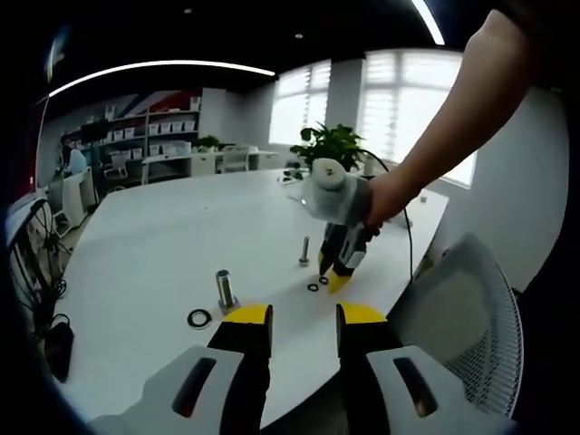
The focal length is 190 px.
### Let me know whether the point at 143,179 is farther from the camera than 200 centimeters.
yep

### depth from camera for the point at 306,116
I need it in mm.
3351 millimeters

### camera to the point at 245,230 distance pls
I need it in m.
0.478 meters

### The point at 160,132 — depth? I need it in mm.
3590 millimeters

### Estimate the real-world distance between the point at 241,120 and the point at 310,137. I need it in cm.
521.7 centimeters

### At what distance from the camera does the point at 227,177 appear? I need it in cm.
106.3 centimeters

